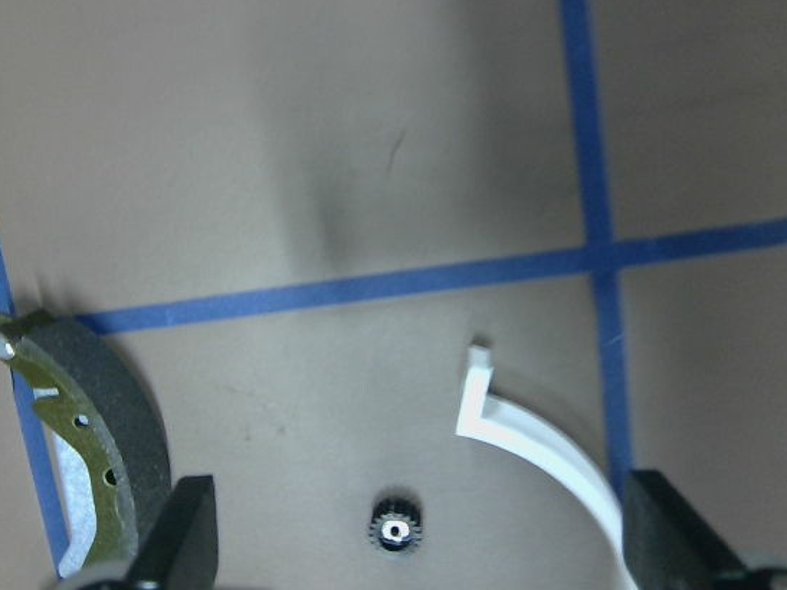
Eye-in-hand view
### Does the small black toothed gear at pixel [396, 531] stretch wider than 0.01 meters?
Yes.

